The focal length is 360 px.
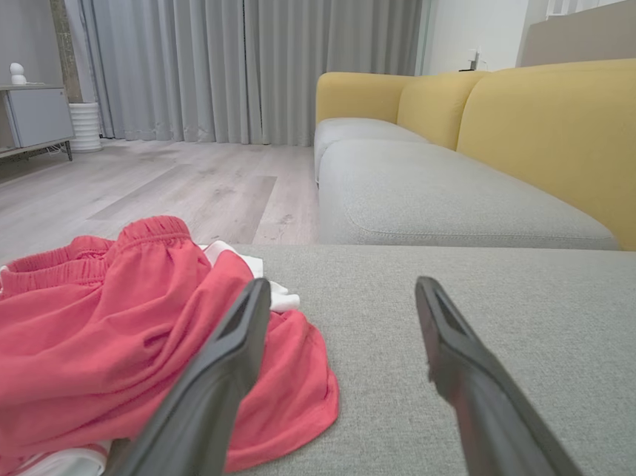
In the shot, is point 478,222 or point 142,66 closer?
point 478,222

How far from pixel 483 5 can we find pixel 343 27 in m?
1.58

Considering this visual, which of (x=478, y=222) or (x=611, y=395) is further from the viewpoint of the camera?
(x=478, y=222)

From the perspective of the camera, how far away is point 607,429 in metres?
0.20

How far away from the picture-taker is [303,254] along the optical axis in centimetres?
43.9

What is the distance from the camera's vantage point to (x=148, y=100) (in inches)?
139.71

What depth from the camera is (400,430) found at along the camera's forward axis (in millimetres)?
200

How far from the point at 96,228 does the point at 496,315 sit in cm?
159.5

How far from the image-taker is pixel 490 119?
4.368 ft

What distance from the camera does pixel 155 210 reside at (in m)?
1.74

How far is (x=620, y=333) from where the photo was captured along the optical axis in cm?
27.5

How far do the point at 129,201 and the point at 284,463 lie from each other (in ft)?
6.33

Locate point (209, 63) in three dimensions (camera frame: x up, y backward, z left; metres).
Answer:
(1.590, -3.455, 0.988)

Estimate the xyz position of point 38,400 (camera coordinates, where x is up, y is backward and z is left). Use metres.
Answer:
(-0.070, -0.153, 0.119)

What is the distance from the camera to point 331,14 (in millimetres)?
3325

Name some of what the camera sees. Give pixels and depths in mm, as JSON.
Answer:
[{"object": "garment", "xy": [77, 358], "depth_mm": 159}]

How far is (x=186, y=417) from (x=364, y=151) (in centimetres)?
123.4

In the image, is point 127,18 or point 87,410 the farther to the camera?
point 127,18
